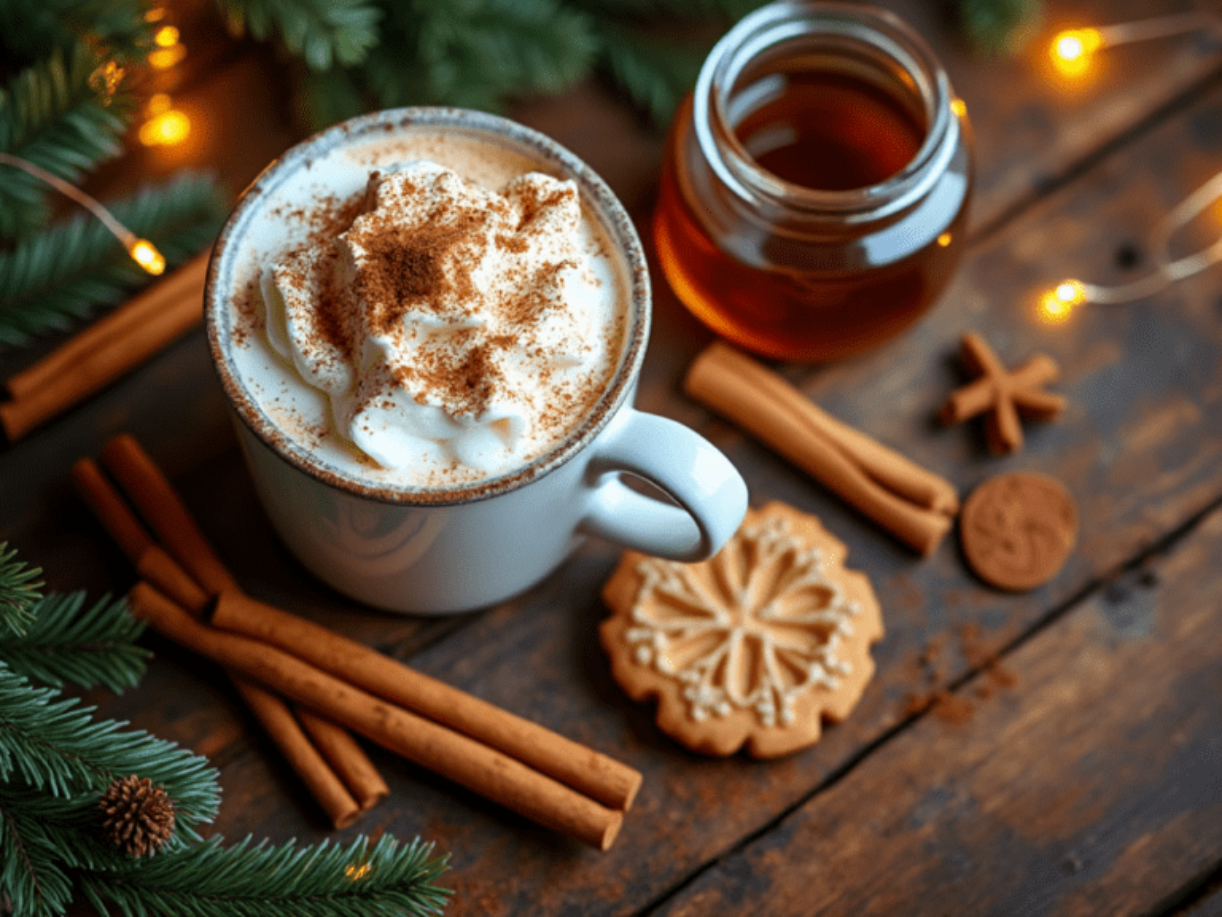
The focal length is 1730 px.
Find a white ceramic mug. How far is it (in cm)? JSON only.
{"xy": [492, 510], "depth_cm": 36.1}
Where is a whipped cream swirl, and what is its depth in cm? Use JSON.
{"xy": [444, 317], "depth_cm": 35.9}
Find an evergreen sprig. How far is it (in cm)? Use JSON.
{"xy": [280, 881], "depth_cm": 37.6}
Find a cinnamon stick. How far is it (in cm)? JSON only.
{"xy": [389, 726], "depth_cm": 40.7}
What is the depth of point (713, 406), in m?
0.450
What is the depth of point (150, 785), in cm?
36.5
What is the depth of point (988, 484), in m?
0.452
